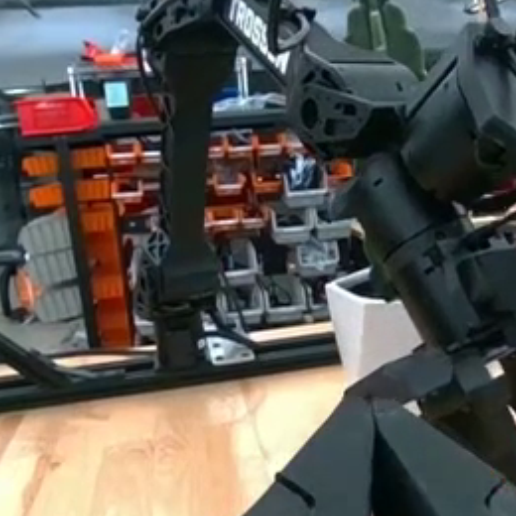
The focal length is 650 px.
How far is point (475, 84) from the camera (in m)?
0.30
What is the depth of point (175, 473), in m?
0.54
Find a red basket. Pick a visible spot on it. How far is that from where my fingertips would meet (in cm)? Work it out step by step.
Where the fingertips would meet: at (365, 425), depth ≈ 10.9 cm
Red basket: at (50, 114), depth ≈ 251.4 cm
Ahead = object depth − fingertip depth = 251.4 − 10.9 = 240.5 cm
Right of the fingertips ≈ -100.1 cm
Down from the fingertips ≈ -80.7 cm
Distance = √(ahead² + right² + down²) = √(240.5² + (-100.1)² + (-80.7)²) = 272.7 cm
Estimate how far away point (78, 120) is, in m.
2.52
